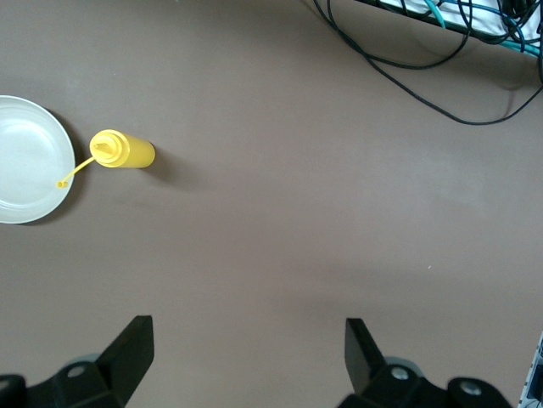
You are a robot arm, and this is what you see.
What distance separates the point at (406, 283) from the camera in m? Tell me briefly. 0.615 metres from the camera.
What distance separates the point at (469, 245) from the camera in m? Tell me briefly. 0.618 metres from the camera.
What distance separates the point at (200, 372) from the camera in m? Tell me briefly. 0.598 metres from the camera.
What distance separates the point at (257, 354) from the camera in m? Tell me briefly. 0.604 metres from the camera.
